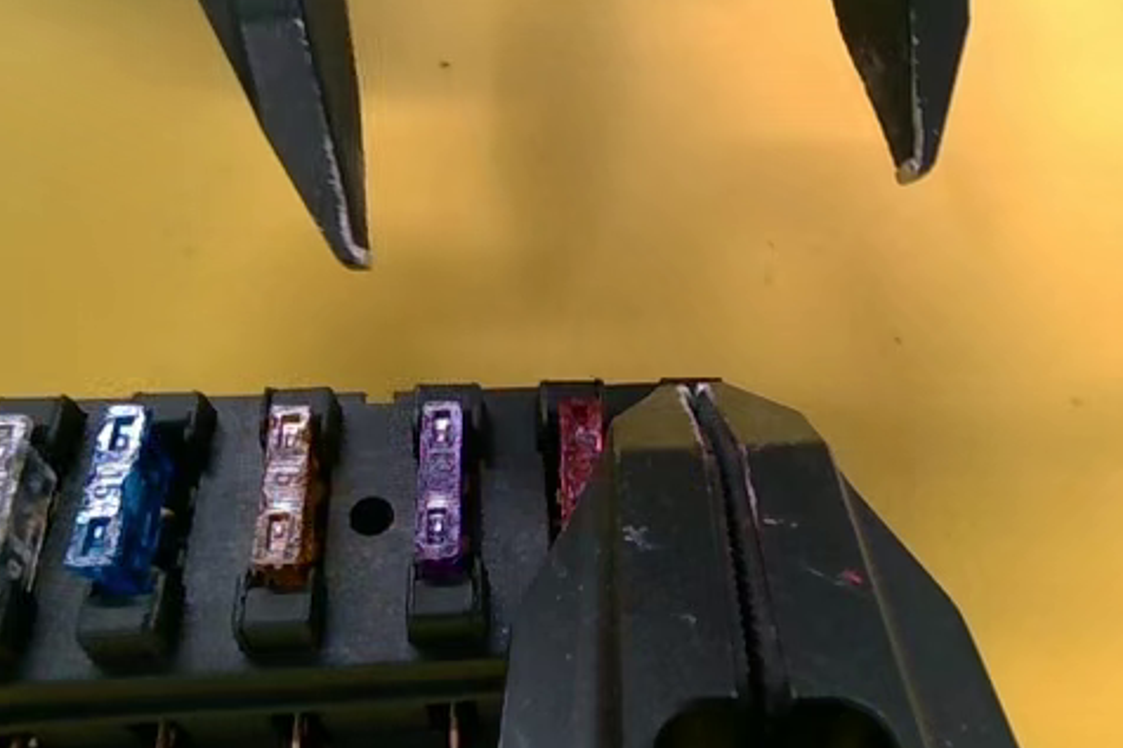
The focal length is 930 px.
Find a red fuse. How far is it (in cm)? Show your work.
Pixel: (286, 546)
Endpoints: (280, 589), (302, 406)
Apparent size = √((302 - 280)² + (589 - 406)²) = 184 px
Real size ≈ 2.2 cm
Distance = focal length · real size / apparent size = 930 · 2.2 / 184 = 11.1 cm
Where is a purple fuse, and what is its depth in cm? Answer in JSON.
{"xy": [442, 428], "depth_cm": 11.6}
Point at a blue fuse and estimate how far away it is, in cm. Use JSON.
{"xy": [119, 527], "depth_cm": 10.1}
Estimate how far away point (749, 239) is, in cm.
16.5
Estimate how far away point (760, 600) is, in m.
0.064
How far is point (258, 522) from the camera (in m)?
0.107
